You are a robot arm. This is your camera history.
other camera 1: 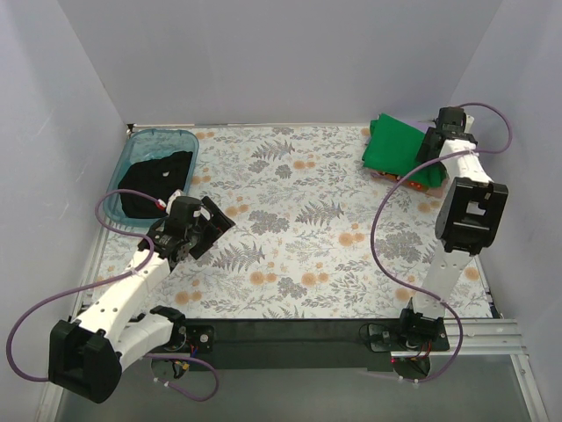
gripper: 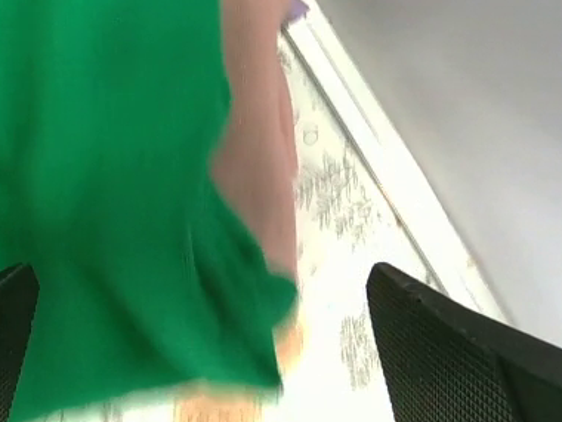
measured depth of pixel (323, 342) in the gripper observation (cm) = 26.9
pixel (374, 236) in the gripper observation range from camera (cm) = 26.7
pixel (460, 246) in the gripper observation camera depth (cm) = 28.1
